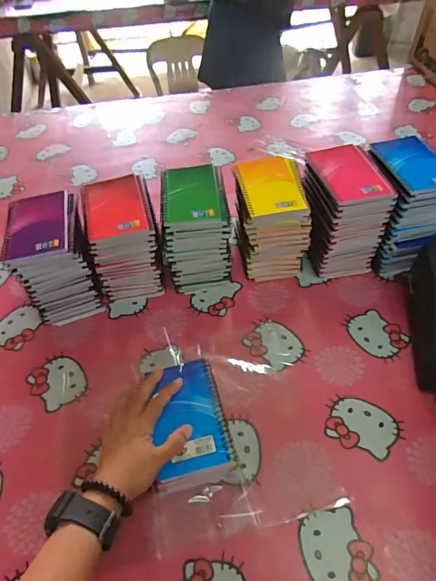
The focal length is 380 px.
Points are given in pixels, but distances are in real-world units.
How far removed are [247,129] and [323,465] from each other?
2.611 feet

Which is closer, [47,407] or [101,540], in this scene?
[101,540]

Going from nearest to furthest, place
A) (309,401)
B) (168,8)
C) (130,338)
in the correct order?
(309,401) → (130,338) → (168,8)

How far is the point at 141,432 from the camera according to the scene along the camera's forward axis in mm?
430

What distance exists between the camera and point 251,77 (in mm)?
1789

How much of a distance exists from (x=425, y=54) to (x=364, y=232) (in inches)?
32.99

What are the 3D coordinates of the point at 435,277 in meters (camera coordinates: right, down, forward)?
(0.301, -0.019, 0.525)

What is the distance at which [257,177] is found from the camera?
579 millimetres

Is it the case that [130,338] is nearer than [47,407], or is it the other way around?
[47,407]

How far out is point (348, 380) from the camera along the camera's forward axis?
52.9 cm

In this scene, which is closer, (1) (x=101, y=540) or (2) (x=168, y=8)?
(1) (x=101, y=540)

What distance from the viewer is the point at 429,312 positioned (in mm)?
517

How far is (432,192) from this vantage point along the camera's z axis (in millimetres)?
537

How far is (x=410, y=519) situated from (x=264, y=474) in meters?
0.168

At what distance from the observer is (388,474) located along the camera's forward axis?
1.484 ft

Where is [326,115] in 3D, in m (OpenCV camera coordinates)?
(0.282, -0.453, 0.980)

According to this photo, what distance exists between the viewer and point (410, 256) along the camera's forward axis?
60.1 centimetres

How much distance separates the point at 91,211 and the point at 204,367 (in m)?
0.273

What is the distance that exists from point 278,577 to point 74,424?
302 millimetres

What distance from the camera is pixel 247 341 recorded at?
575 millimetres

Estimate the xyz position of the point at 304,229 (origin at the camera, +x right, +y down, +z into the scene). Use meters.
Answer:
(0.130, -0.092, 0.568)

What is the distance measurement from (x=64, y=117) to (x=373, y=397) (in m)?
1.035

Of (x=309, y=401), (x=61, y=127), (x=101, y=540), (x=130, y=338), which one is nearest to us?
(x=101, y=540)
